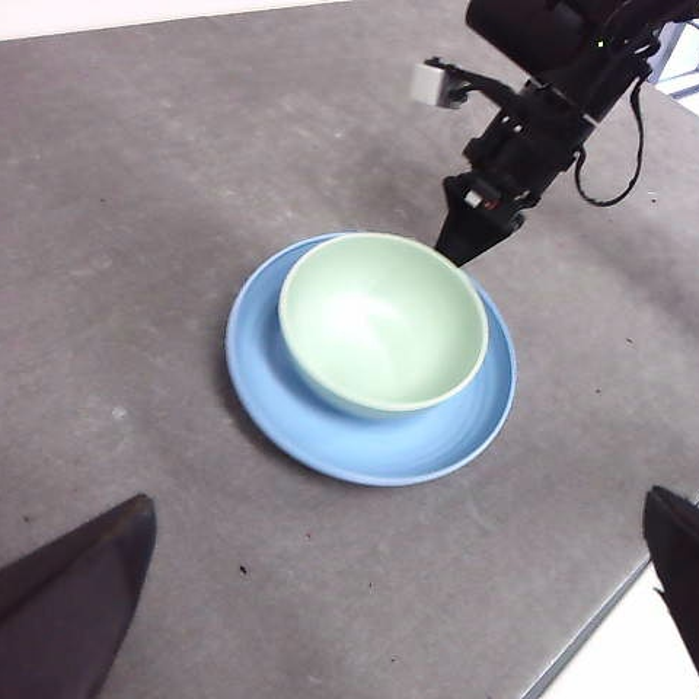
Q: Is the target, the small white tag-like block at (431, 85), left or right of where the fingers are?
A: Right.
Q: Approach-axis distance from fingertips to the small white tag-like block at (431, 85), please.
A: About 0.411 m.
Q: What's the vertical misalignment between the gripper heading and the small white tag-like block at (431, 85), seen in the wrist cam?
A: Up: 0.083 m.
